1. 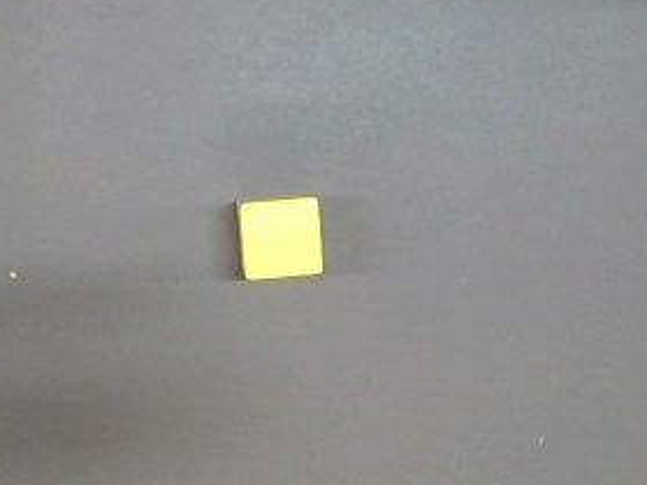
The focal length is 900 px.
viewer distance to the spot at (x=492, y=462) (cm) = 66.0
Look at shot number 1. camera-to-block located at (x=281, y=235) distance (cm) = 57.7
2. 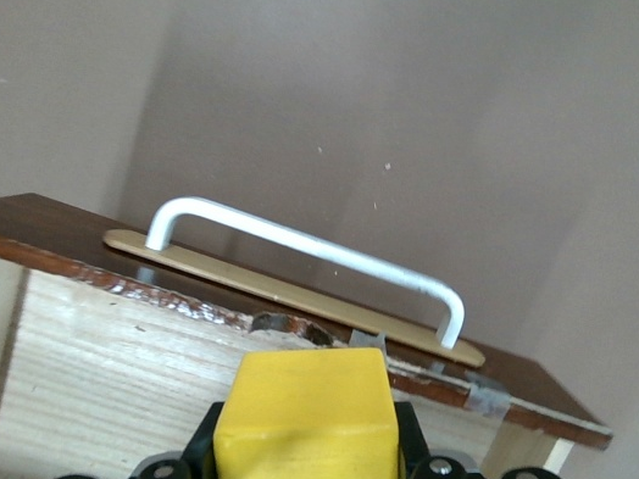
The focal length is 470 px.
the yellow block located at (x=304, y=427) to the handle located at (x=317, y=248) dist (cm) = 11.7
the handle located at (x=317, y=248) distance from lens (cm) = 23.7
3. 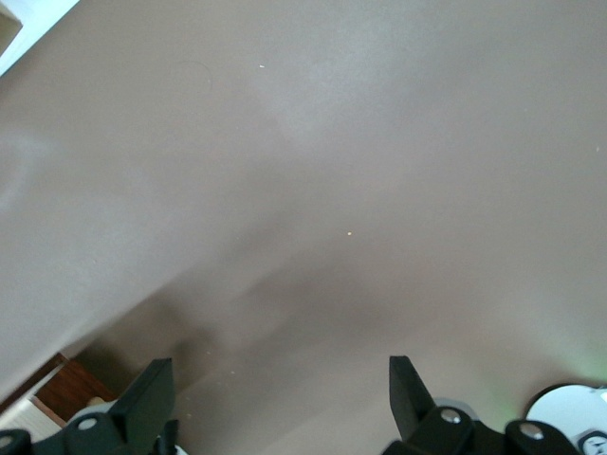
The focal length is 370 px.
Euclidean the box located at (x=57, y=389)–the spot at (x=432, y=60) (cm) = 65.4
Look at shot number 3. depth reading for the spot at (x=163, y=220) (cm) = 56.5
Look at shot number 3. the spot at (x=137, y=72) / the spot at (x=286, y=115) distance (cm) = 21.6
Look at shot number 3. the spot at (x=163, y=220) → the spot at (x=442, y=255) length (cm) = 44.2
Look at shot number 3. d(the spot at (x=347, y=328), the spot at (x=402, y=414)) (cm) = 50.0
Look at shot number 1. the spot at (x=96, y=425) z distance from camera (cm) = 61.7
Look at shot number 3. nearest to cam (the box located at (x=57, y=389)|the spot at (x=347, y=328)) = box located at (x=57, y=389)
